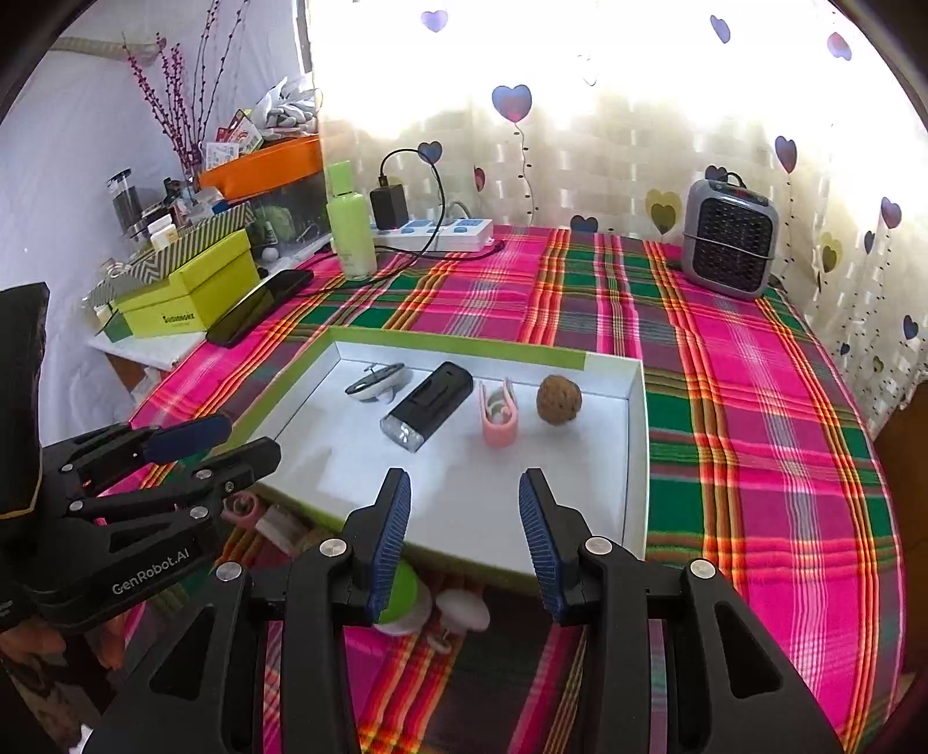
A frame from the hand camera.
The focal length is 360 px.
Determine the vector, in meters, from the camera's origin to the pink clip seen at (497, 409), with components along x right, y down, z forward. 0.022, 0.012, 0.218
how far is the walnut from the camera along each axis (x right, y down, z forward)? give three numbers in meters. 0.058, 0.006, 0.208
